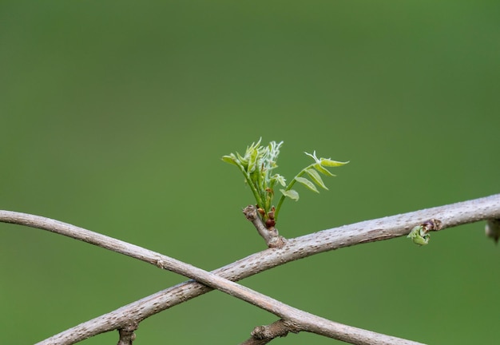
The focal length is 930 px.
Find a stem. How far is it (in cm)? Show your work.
Position in the image: (287, 189)
Opposite edges: (274, 218), (315, 162)
Apparent size = sqrt((315 - 274)^2 + (218 - 162)^2) = 69 px
Actual size: about 2.5 cm
Distance = focal length * actual size / apparent size = 930 * 2.5 / 69 = 33.7 cm
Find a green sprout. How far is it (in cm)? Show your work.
Position in the image: (268, 180)
Opposite edges: (222, 159), (334, 175)
Apparent size = sqrt((334 - 222)^2 + (175 - 159)^2) = 113 px
Actual size: about 4.0 cm
Distance = focal length * actual size / apparent size = 930 * 4.0 / 113 = 32.9 cm
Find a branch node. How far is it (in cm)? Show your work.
Position in the image: (263, 229)
Opposite edges: (244, 208), (281, 247)
Apparent size = sqrt((281 - 244)^2 + (247 - 208)^2) = 54 px
Actual size: about 1.9 cm
Distance = focal length * actual size / apparent size = 930 * 1.9 / 54 = 32.7 cm
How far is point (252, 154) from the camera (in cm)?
32.4
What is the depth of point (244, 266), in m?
0.324
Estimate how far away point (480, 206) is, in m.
0.360
